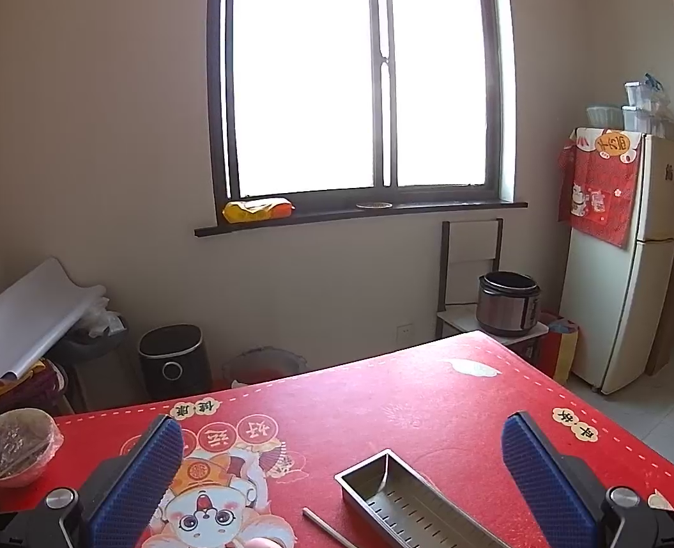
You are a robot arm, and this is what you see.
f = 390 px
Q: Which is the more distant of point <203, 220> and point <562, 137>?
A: point <562, 137>
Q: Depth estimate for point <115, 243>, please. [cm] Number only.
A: 123
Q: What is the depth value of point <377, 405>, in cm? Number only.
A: 70
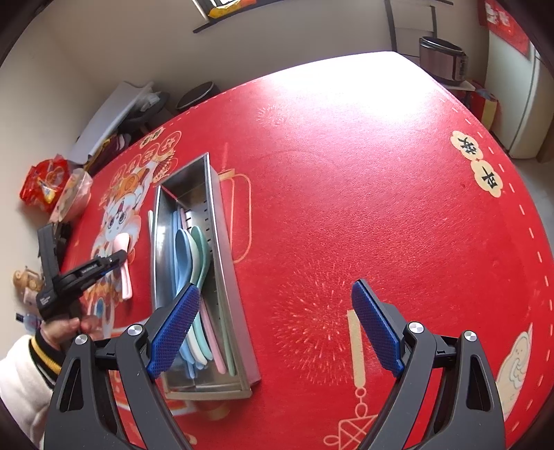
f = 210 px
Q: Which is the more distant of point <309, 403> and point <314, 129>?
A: point <314, 129>
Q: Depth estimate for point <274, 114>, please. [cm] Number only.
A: 33
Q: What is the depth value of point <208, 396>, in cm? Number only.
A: 13
